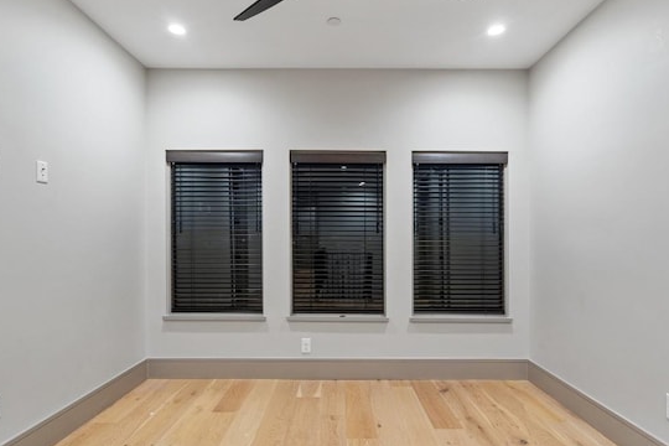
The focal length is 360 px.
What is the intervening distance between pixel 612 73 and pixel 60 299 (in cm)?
361

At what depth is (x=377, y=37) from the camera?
2680 millimetres

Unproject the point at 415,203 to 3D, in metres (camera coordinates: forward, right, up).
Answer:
(3.19, 0.72, 0.17)

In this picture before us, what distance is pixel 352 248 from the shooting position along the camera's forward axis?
10.6 ft

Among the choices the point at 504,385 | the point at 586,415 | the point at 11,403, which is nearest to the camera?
the point at 11,403

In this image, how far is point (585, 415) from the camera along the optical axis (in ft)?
7.56

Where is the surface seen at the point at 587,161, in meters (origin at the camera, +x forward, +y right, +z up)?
(2.40, 1.70, 0.41)

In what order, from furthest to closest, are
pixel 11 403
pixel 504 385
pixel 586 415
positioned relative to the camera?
pixel 504 385 > pixel 586 415 > pixel 11 403

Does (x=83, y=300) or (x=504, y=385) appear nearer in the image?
(x=83, y=300)

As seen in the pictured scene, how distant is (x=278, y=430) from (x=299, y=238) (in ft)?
5.03

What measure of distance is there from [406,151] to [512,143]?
0.92m

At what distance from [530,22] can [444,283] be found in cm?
205

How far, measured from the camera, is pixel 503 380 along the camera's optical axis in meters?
2.99

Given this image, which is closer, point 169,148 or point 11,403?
point 11,403

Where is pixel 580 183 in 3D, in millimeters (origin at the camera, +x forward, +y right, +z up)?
(2469, 1697, 266)

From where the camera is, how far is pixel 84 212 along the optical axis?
243 centimetres

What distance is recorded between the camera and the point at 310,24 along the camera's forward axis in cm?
252

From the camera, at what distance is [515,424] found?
2.27 m

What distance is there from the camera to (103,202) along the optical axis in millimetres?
2613

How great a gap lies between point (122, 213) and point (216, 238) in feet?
2.46

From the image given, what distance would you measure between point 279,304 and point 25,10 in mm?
2458

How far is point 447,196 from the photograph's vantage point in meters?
3.21

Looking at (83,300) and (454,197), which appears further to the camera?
(454,197)
